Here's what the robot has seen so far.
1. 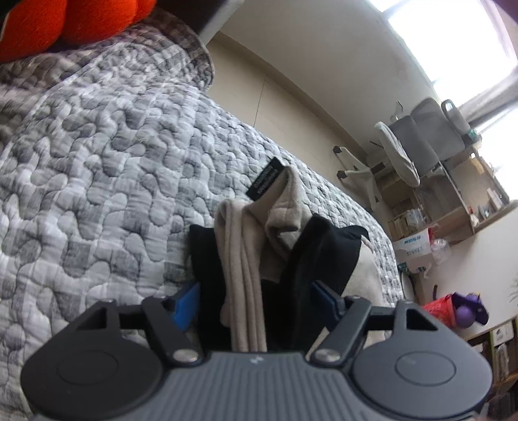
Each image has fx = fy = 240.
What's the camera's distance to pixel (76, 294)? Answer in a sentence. The depth is 0.102 m.
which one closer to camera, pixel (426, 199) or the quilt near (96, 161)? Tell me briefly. Looks like the quilt near (96, 161).
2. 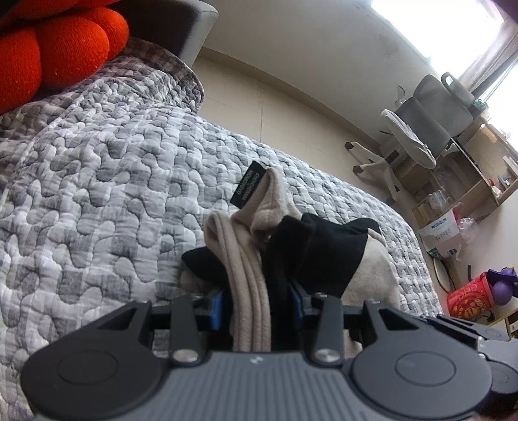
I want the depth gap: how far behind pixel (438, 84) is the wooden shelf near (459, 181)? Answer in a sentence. The wooden shelf near (459, 181) sits 0.390 m further back.
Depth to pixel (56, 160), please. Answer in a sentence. Its depth is about 0.143 m.
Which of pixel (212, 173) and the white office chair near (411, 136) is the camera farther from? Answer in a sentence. The white office chair near (411, 136) is further.
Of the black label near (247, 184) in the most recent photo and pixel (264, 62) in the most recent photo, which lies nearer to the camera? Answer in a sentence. It looks like the black label near (247, 184) in the most recent photo is nearer.
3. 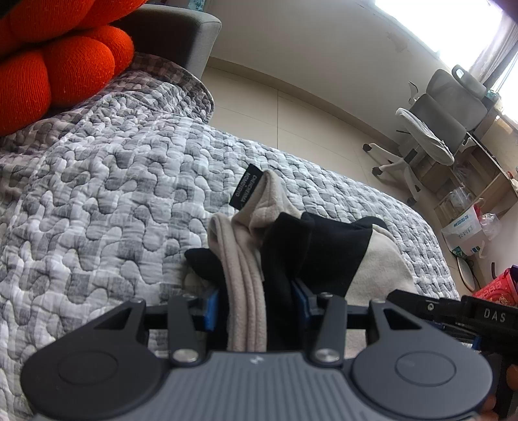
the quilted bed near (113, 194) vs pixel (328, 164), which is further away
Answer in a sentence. Pixel (328, 164) is the more distant one.
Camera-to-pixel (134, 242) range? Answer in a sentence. The depth is 0.161 m.
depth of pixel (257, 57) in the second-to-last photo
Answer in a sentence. It's 1.558 m away.
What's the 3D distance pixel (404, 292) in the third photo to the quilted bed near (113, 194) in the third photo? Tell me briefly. Roughly 0.246 m in a straight line.
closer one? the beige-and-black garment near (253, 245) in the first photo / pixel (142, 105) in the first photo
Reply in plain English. The beige-and-black garment near (253, 245) in the first photo, by the look of it.
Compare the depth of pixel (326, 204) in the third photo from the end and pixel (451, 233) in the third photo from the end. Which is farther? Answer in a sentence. That would be pixel (451, 233) in the third photo from the end.
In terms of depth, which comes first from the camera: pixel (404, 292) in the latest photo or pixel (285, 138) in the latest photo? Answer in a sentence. That's pixel (404, 292) in the latest photo.
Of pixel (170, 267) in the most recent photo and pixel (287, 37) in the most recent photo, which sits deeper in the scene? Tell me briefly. Probably pixel (287, 37) in the most recent photo.
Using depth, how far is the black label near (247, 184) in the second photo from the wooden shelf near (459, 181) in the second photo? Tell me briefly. approx 2.385 m
